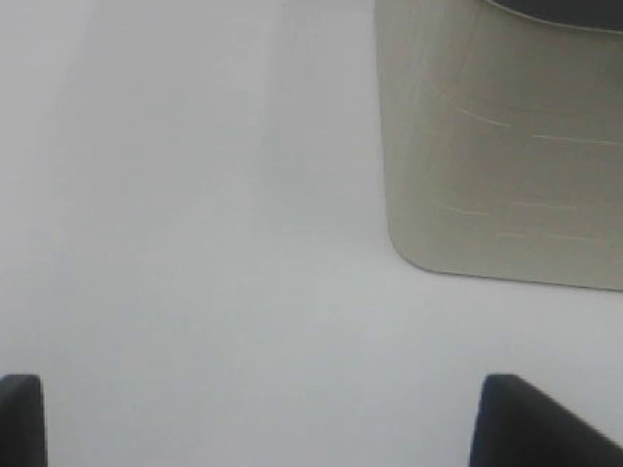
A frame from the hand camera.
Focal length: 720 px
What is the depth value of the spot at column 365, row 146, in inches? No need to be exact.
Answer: ~20 in
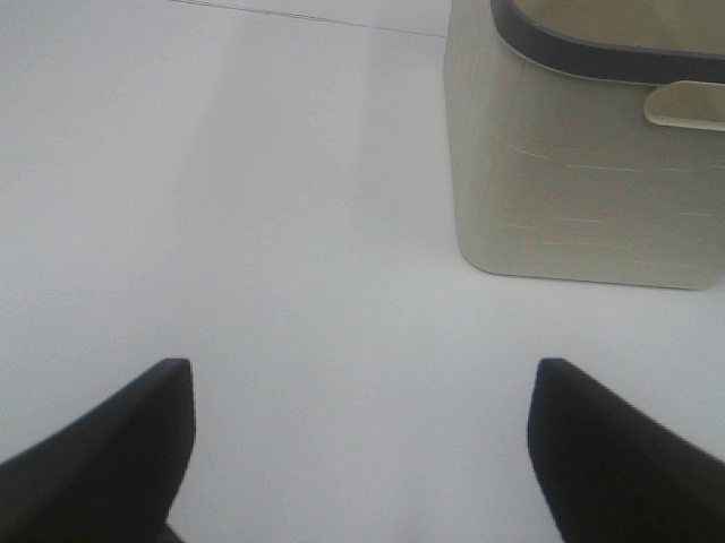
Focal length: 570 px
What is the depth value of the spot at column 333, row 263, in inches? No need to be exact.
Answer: ~17 in
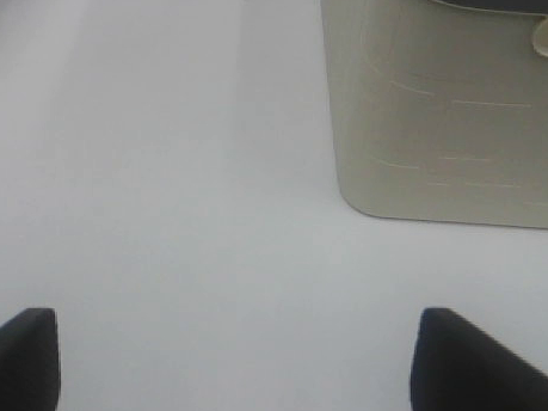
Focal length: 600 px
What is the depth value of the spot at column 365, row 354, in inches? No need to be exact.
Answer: ~15 in
